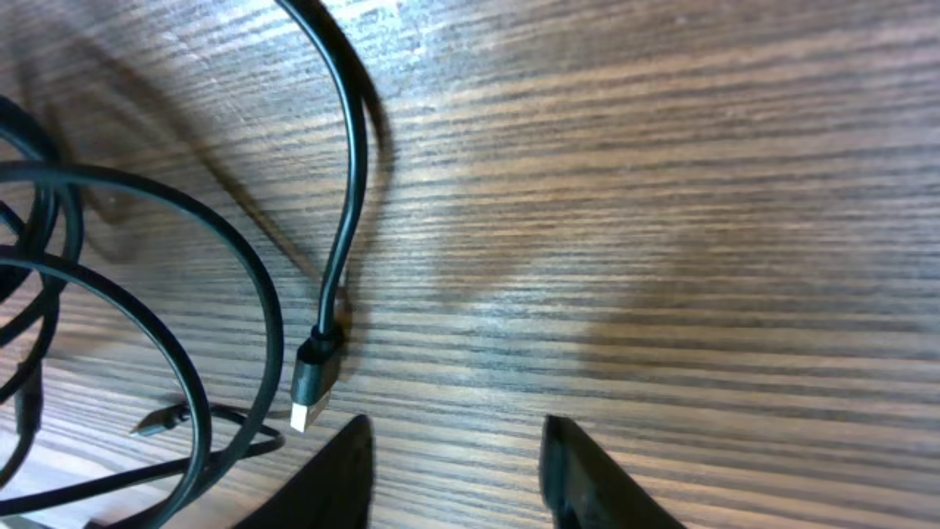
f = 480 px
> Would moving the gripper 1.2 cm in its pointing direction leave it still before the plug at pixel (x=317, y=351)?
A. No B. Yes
B. Yes
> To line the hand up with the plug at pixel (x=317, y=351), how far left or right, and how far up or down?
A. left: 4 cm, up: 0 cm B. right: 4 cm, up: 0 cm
A. left: 4 cm, up: 0 cm
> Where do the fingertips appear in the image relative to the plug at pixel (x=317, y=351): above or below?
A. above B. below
B. below
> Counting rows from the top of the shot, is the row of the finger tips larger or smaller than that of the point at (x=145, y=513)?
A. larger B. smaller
B. smaller
